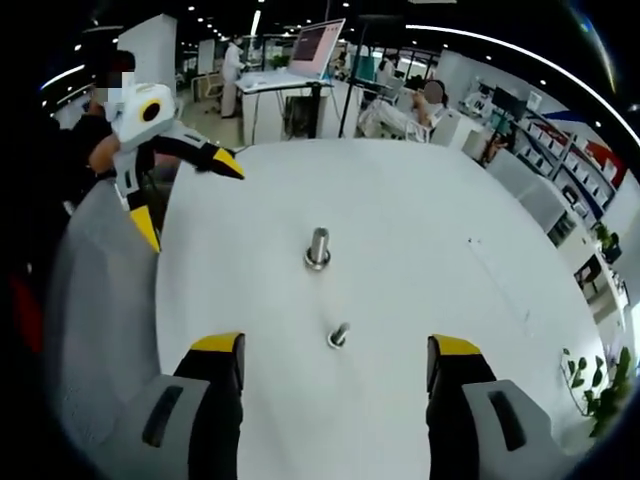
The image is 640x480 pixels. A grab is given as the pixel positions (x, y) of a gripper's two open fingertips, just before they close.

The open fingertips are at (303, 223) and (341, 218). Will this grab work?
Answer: No

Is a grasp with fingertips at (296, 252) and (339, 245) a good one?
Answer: Yes

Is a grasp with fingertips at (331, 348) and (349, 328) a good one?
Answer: Yes

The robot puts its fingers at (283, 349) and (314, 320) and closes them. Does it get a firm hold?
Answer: No

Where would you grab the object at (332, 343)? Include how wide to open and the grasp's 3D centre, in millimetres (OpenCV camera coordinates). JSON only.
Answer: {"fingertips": [[324, 352], [352, 321]], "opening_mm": 51, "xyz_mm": [13, 104, 224]}

